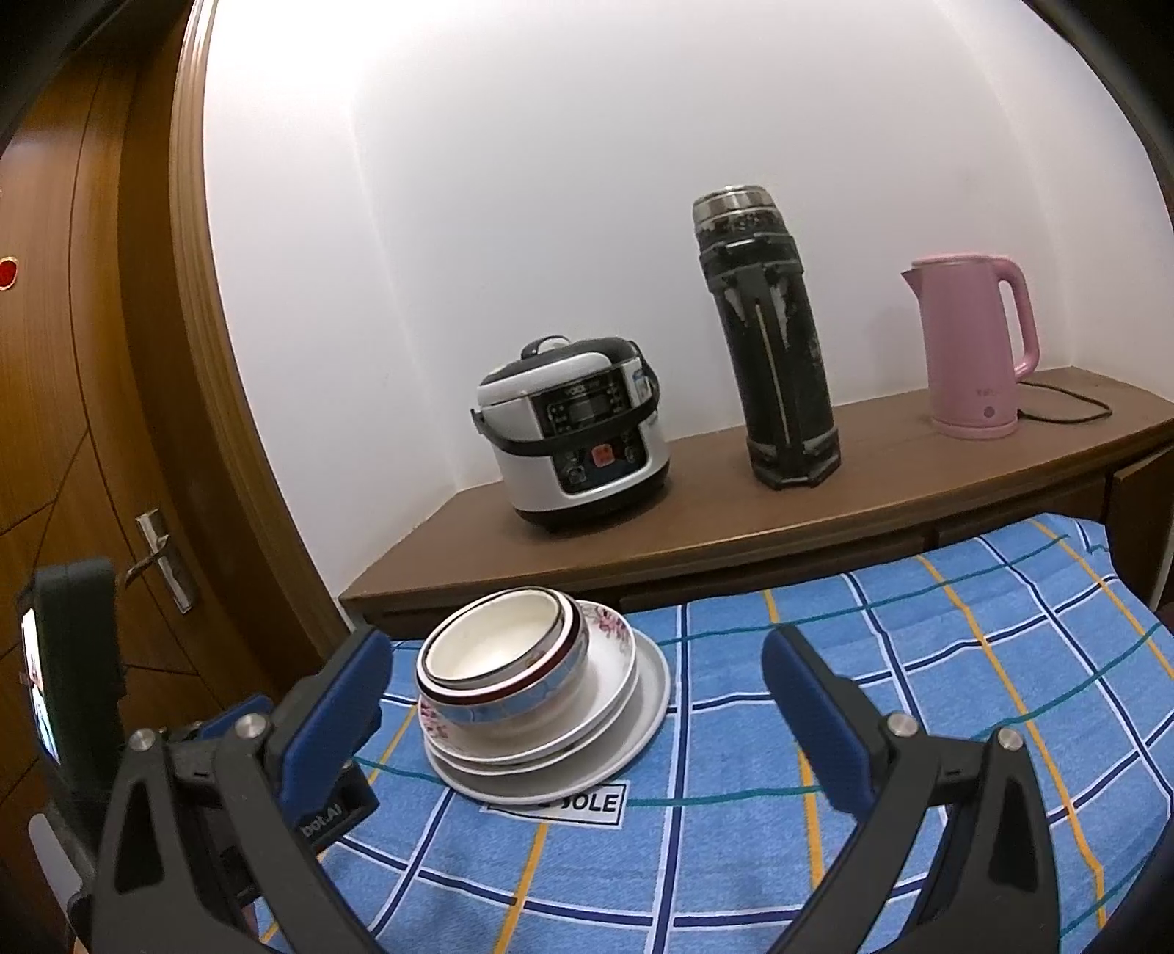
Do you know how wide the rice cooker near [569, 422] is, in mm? 207mm
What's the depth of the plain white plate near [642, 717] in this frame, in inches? 11.5in
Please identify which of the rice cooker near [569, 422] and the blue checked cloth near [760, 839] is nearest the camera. the blue checked cloth
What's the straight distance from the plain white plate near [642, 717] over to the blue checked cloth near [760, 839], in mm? 132mm
